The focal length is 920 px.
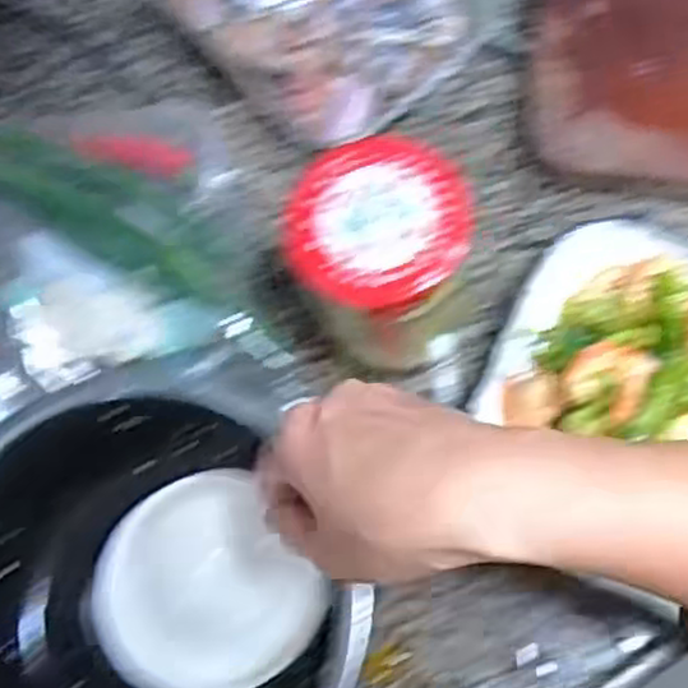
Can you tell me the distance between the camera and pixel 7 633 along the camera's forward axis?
1.697ft

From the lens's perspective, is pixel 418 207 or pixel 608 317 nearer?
pixel 418 207

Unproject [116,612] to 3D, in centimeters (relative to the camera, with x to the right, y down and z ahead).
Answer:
(-11.0, 13.2, 46.8)

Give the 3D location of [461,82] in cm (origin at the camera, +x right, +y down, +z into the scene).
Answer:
(7.6, -16.6, 57.9)

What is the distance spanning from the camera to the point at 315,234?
1.402ft

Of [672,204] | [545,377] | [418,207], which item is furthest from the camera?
[672,204]

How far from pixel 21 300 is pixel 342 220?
0.23 metres

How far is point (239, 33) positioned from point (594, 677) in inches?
16.48

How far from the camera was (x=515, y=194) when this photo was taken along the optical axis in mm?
569

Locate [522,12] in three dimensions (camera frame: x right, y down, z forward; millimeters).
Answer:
(119, -219, 599)

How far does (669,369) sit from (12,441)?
0.34 meters

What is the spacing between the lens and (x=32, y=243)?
577 millimetres

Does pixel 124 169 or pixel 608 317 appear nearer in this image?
pixel 608 317

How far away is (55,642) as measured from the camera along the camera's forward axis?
1.716ft

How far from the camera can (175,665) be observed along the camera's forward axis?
480 mm

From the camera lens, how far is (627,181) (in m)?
0.55

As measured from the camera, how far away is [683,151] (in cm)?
54.6

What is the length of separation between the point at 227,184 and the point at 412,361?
0.537 feet

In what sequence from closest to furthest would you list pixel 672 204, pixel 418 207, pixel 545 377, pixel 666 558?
pixel 666 558
pixel 418 207
pixel 545 377
pixel 672 204

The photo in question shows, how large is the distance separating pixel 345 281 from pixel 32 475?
23.1 centimetres

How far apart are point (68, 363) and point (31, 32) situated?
24.5 cm

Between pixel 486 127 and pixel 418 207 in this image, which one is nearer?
pixel 418 207

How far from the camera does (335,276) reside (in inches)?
16.55
